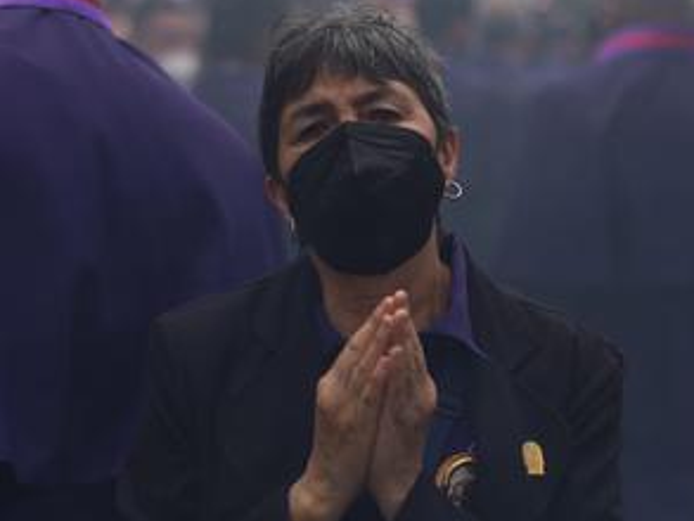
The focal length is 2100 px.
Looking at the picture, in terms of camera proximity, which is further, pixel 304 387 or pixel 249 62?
pixel 249 62

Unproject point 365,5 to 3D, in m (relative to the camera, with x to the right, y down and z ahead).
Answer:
(0.03, -0.35, 2.91)

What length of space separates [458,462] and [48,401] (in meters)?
0.72

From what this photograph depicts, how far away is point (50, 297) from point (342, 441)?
0.73 meters

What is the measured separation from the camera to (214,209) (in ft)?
10.7

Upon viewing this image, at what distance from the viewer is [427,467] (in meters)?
2.62

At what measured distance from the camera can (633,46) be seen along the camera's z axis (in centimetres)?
632

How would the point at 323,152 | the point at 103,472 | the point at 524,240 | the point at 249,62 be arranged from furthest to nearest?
the point at 249,62
the point at 524,240
the point at 103,472
the point at 323,152

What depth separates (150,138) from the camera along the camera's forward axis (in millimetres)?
3244

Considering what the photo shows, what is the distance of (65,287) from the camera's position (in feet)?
10.1

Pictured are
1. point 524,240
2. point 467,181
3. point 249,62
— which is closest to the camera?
point 524,240

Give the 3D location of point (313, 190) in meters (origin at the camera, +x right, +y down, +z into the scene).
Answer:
(-0.04, -0.09, 2.62)

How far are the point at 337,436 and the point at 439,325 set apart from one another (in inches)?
10.5

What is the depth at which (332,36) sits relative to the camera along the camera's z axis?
2766mm

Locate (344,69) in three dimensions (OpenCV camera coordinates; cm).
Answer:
(0, -25, 274)

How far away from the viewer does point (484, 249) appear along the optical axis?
30.5ft

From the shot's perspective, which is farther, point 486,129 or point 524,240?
point 486,129

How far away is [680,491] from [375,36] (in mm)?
3575

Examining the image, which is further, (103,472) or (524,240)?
(524,240)

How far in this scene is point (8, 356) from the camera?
3.03 metres

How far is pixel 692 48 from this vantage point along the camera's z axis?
6.31 metres

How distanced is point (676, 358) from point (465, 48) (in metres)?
4.29

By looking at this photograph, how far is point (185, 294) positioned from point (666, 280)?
303 centimetres
